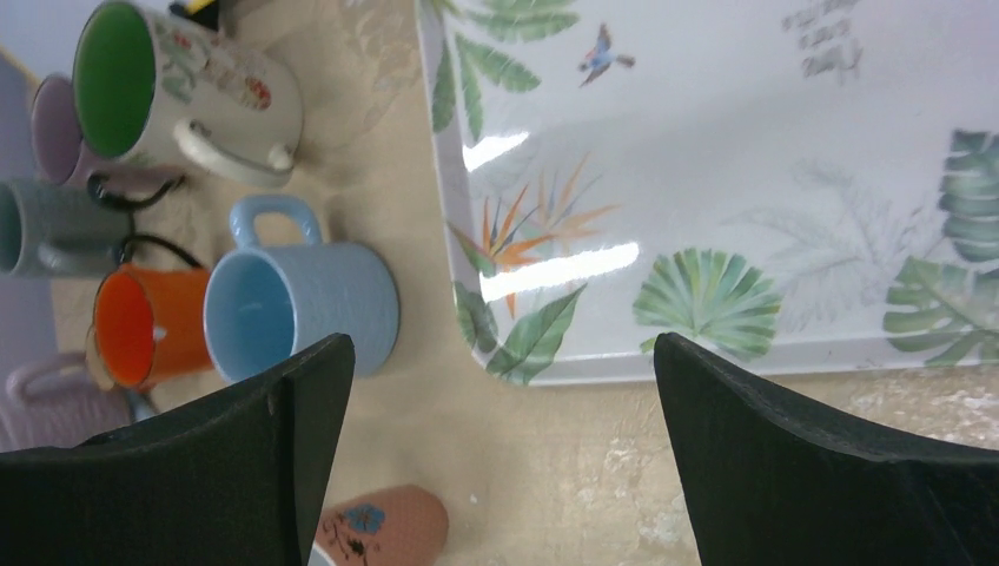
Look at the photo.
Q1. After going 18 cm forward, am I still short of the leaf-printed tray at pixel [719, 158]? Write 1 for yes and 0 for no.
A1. 0

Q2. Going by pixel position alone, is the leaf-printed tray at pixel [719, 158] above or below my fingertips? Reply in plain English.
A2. The leaf-printed tray at pixel [719, 158] appears above the fingertips in the picture.

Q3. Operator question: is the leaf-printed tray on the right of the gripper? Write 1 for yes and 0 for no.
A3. 1

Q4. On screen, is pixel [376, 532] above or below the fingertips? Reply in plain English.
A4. In the frame, pixel [376, 532] is below the fingertips.

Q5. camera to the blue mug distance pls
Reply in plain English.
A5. 29.1 cm, roughly.

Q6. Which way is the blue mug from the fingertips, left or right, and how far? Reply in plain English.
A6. Should be 12.2 cm left.

